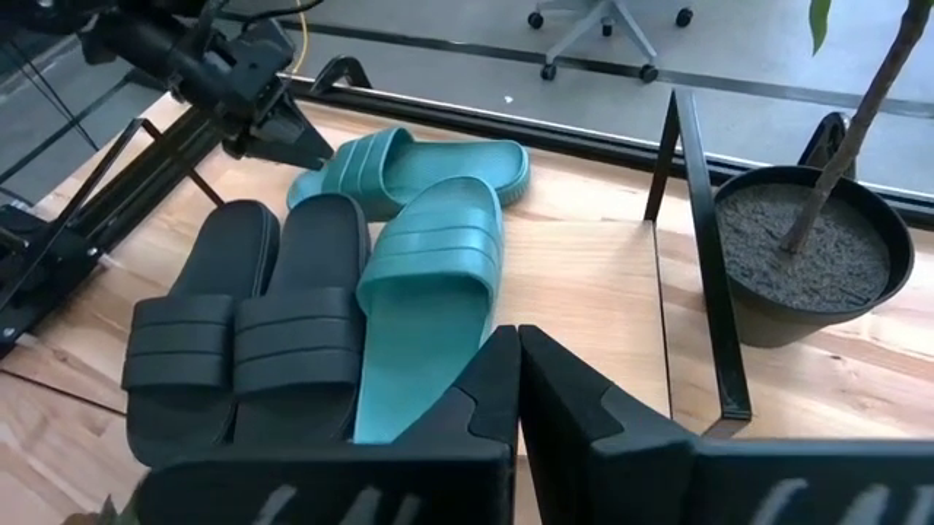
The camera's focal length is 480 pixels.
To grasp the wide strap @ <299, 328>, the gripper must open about 9 centimetres.
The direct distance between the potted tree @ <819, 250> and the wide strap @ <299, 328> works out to 36 centimetres.
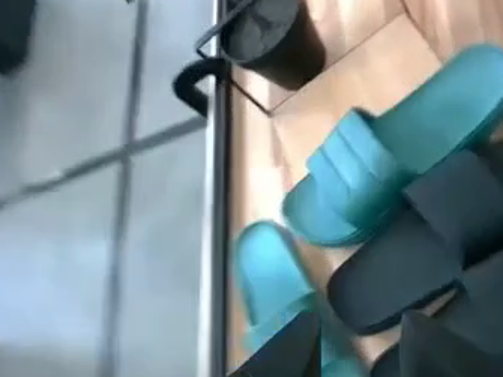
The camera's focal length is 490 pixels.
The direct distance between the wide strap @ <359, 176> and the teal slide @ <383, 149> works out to 3 centimetres.
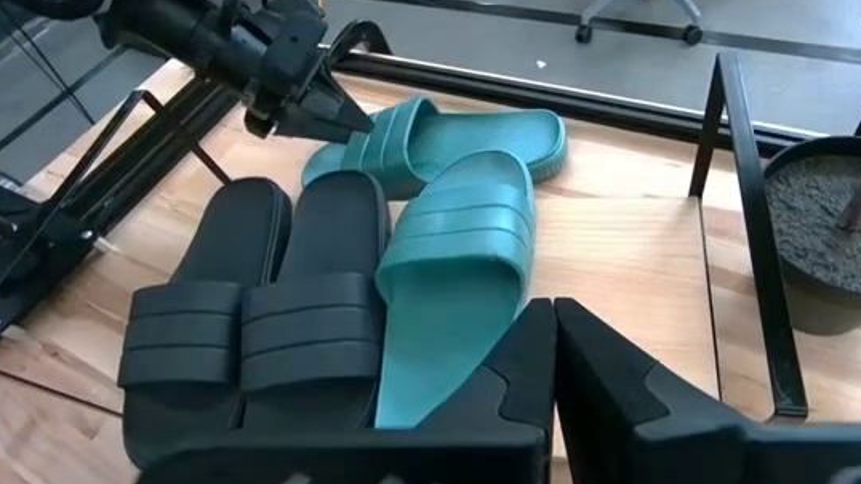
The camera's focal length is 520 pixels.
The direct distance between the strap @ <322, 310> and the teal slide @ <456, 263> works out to 9 centimetres.
